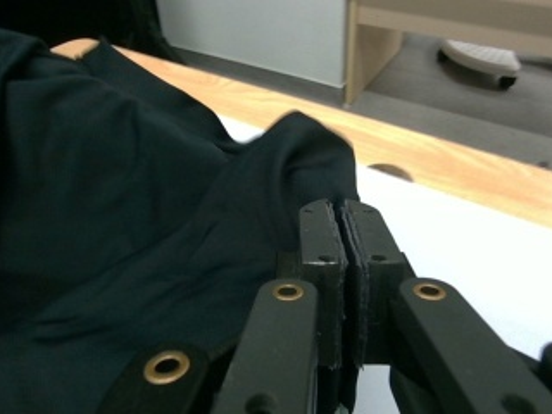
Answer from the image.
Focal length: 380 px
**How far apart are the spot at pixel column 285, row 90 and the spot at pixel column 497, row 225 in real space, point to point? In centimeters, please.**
The distance is about 140.7 centimeters.

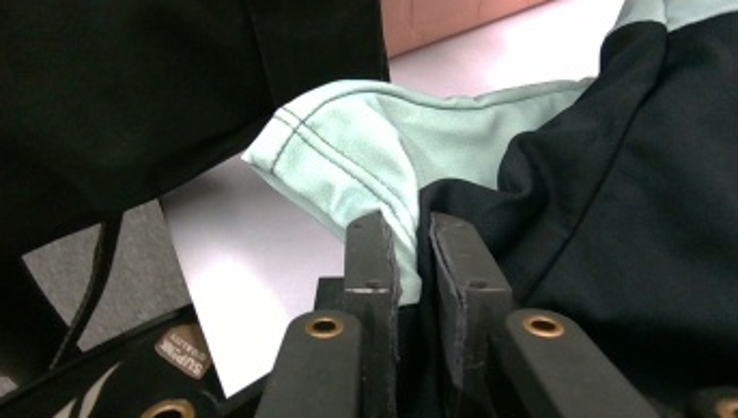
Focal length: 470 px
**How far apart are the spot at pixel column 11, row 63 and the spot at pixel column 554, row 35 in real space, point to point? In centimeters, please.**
The distance is about 27.2 centimeters.

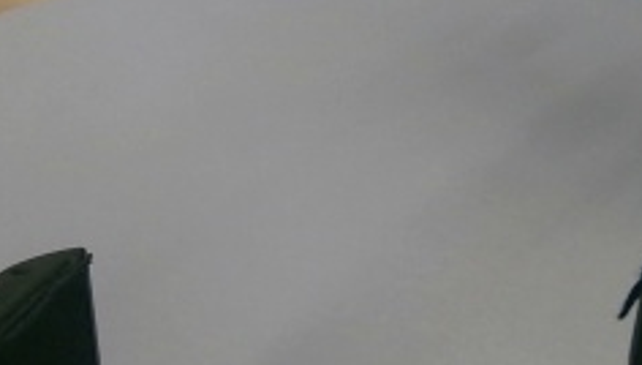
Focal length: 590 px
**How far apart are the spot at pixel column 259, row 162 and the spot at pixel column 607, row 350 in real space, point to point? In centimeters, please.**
The distance is about 17.3 centimeters.

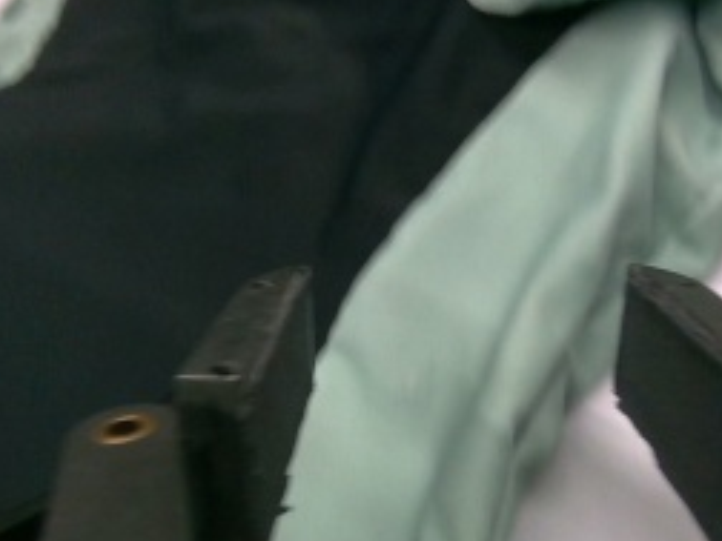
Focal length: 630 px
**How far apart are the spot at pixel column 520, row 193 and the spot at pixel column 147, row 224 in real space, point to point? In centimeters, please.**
The distance is about 11.0 centimeters.

